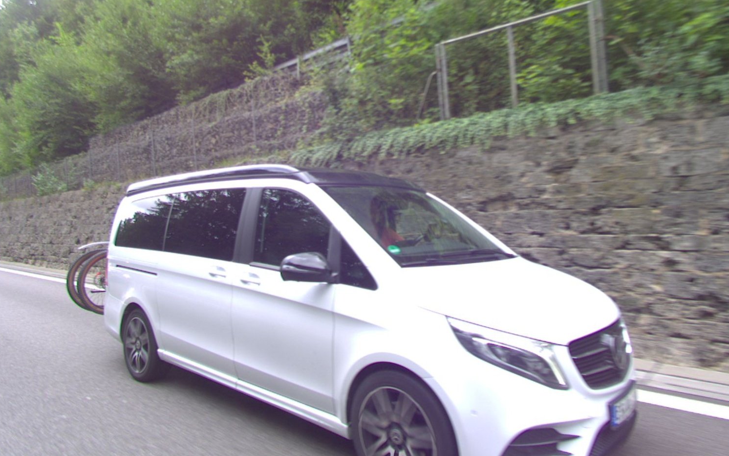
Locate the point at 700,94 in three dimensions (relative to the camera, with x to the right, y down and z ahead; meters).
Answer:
(3.61, -1.40, 5.18)

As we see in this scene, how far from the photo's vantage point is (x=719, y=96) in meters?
5.04

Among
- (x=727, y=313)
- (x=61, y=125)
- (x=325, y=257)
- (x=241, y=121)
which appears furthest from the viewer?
(x=61, y=125)

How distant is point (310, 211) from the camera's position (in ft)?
17.4

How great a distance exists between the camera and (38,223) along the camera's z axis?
20.2 m

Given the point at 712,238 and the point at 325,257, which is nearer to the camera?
the point at 325,257

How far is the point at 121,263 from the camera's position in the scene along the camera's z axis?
4913 millimetres

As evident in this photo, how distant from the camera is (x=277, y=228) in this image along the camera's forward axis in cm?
574

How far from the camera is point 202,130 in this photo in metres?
14.3

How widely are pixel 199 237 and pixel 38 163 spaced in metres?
26.0

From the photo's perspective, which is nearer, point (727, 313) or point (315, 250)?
point (315, 250)

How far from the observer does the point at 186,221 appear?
424 cm

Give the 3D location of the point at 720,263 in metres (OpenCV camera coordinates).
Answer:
(3.46, 0.34, 4.73)

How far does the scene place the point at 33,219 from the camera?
20790mm

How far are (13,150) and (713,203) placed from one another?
34783 millimetres

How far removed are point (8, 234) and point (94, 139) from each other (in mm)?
6431

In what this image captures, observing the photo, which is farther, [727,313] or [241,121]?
[241,121]

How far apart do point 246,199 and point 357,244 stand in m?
1.16

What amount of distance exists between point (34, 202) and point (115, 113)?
5.29 meters

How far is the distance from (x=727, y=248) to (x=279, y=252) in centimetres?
430

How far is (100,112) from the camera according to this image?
23.2m

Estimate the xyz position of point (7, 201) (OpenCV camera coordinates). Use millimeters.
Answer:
(-19472, -1428, 26683)

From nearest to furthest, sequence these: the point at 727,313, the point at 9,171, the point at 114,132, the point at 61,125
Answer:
1. the point at 727,313
2. the point at 114,132
3. the point at 61,125
4. the point at 9,171
